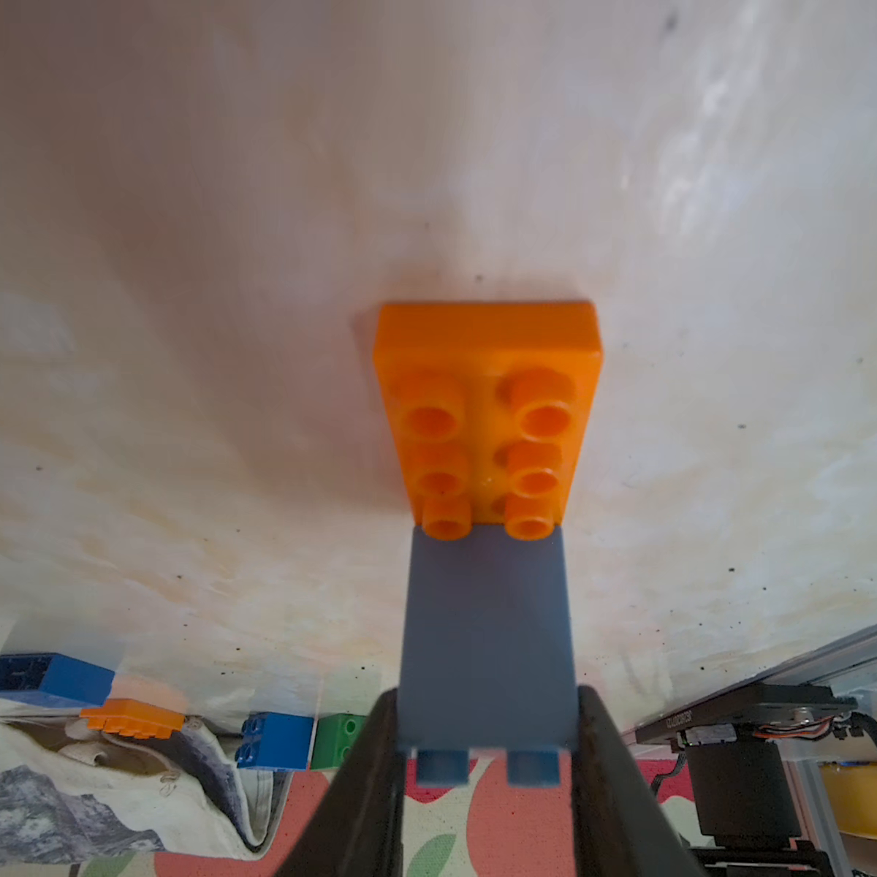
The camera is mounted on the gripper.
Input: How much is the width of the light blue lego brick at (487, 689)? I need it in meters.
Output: ~0.030 meters
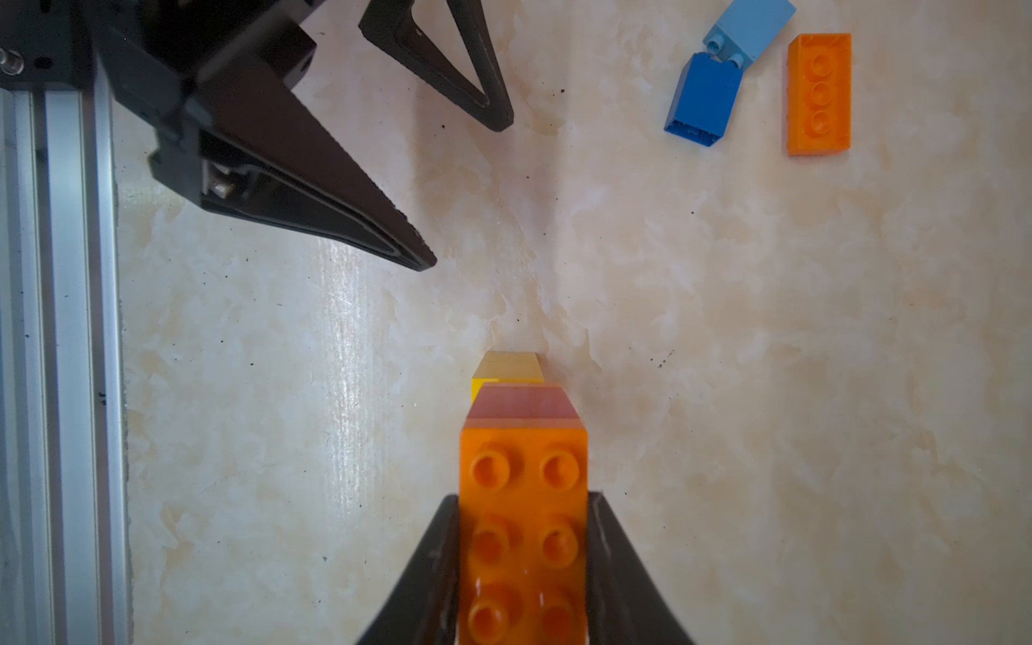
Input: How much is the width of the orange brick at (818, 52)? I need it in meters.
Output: ~0.036 meters
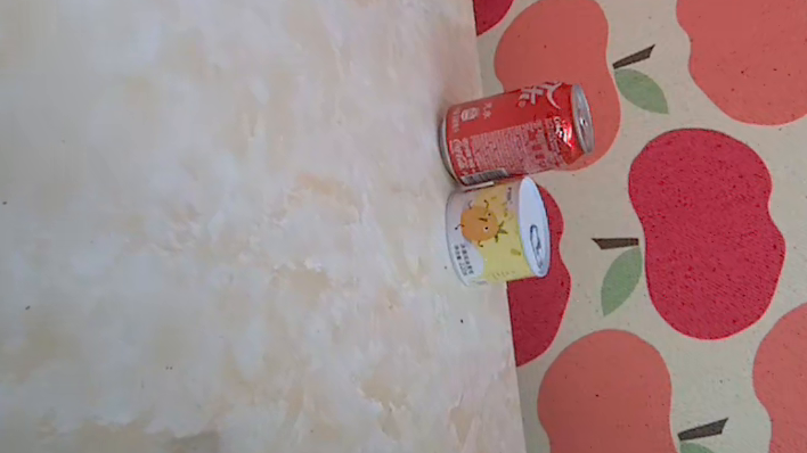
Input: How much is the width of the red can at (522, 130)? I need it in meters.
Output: ~0.062 meters
